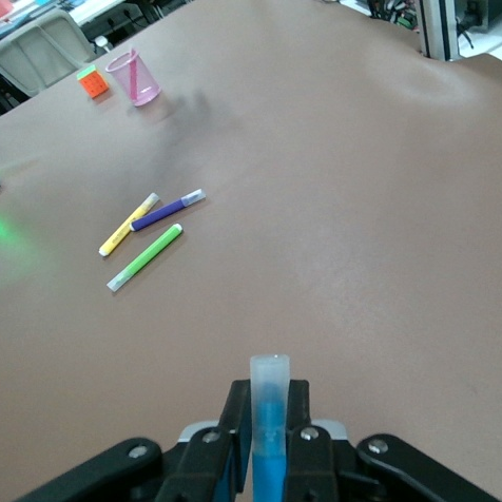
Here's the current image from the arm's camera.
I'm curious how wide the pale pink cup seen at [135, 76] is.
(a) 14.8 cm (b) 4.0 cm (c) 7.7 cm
c
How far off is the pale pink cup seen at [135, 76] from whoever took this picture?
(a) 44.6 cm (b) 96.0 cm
b
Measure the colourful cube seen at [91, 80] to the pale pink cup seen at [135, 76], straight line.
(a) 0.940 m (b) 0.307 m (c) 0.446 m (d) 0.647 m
b
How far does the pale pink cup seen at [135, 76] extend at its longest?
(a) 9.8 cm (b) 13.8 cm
b
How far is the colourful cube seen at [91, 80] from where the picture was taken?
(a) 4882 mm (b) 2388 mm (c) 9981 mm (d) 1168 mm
d
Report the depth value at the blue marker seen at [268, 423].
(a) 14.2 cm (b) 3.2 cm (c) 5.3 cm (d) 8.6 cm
a
